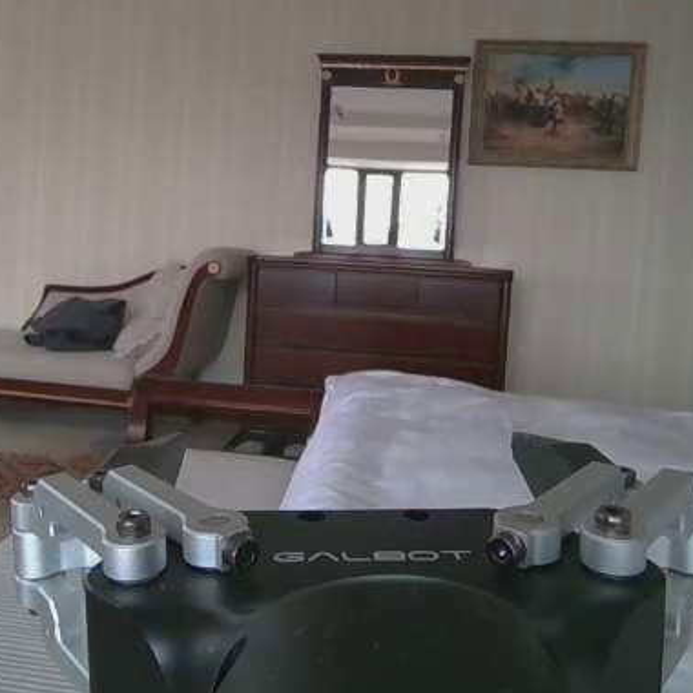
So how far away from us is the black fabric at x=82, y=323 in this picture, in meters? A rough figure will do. 3.29 meters
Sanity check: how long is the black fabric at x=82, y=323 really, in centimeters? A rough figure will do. 44 centimeters
